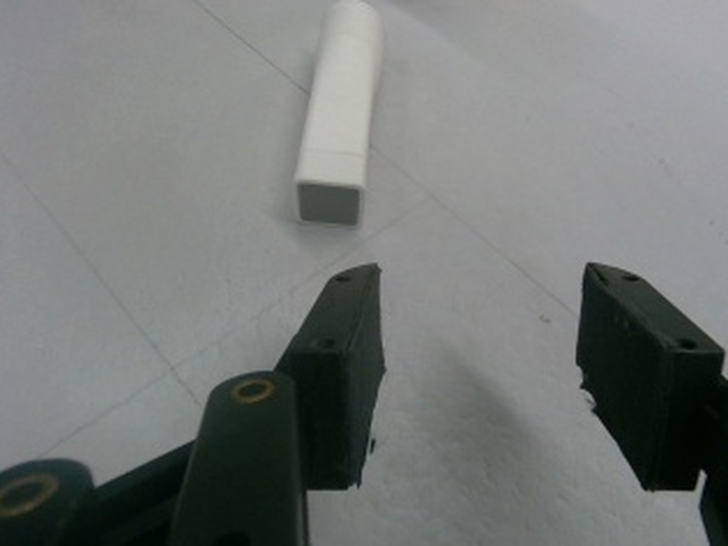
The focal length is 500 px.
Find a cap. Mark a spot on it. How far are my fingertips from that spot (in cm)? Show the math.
Where the fingertips would meet: at (476, 305), depth ≈ 11.2 cm
Cap: at (344, 104), depth ≈ 15.5 cm
Forward = object depth − fingertip depth = 15.5 − 11.2 = 4.3 cm
Right of the fingertips ≈ -3.7 cm
Down from the fingertips ≈ -5.9 cm
Distance = √(forward² + right² + down²) = √(4.3² + (-3.7)² + (-5.9)²) = 8.2 cm
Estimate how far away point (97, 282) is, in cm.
13.2
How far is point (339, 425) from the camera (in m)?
0.071
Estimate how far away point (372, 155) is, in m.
0.173
